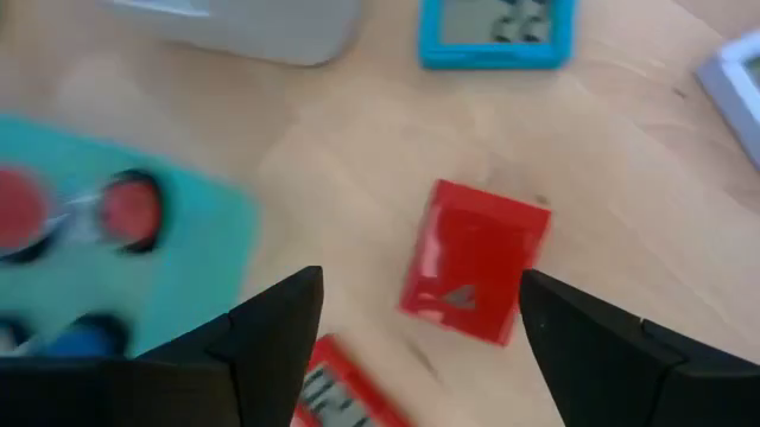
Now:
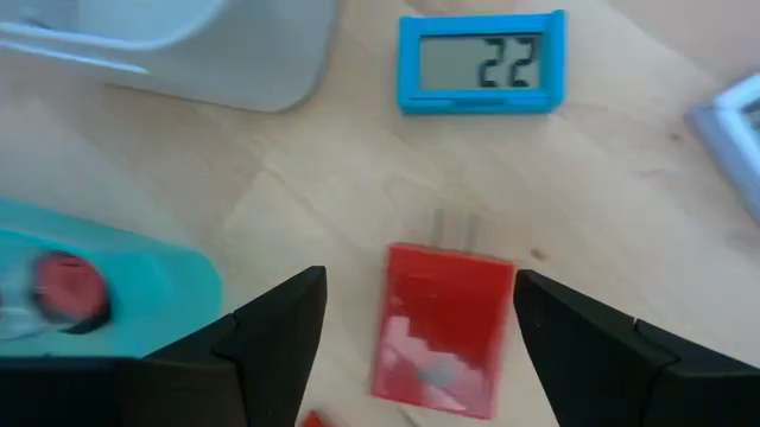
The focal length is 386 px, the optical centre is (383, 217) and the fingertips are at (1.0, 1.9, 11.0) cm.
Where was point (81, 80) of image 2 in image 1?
[142, 37]
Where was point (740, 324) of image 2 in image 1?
[737, 273]
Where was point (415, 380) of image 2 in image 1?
[442, 301]
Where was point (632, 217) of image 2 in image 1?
[635, 169]
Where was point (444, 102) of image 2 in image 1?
[462, 55]
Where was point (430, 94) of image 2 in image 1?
[448, 47]
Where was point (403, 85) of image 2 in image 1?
[424, 40]
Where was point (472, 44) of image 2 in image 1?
[488, 2]
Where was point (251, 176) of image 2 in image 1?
[286, 124]
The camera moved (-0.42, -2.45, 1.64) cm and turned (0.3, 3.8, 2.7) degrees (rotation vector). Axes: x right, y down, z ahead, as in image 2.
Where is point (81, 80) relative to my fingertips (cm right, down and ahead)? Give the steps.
Same point in image 1: (142, 37)
Lens distortion: small
Corrected for the turn = (142, 37) rotated by (-0.3, -3.8, -2.7) degrees = (97, 44)
Parallax in y = 44 − 80 = -36 px
Pixels from centre = 44 − 217 = -173 px
Depth = (focal length × move down − pixels from centre × move ahead) / parallax = (386 × (-2.45) − (-173) × 1.64) / (-36) = (-945.7 − (-283.72)) / (-36) = -661.98 / (-36) = 18.4 cm
Right of the camera ≈ -14.6 cm
Down from the camera ≈ -6.7 cm
From the fingertips = (right, down, depth) − fingertips = (-14.6, -6.7, 18.4) − (1.0, 1.9, 11.0) = (-15.6, -8.6, 7.4) cm
Between the fingers? no
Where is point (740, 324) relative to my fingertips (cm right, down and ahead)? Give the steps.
Same point in image 1: (737, 273)
Lens distortion: small
Corrected for the turn = (737, 273) rotated by (-0.3, -3.8, -2.7) degrees = (695, 257)
Parallax in y = 257 − 324 = -67 px
Pixels from centre = 257 − 217 = 40 px
Depth = (focal length × move down − pixels from centre × move ahead) / parallax = (386 × (-2.45) − 40 × 1.64) / (-67) = (-945.7 − 65.6) / (-67) = -1011.3 / (-67) = 15.1 cm
Right of the camera ≈ 14.2 cm
Down from the camera ≈ 4.2 cm
From the fingertips = (right, down, depth) − fingertips = (14.2, 4.2, 15.1) − (1.0, 1.9, 11.0) = (13.2, 2.3, 4.1) cm
Between the fingers? no
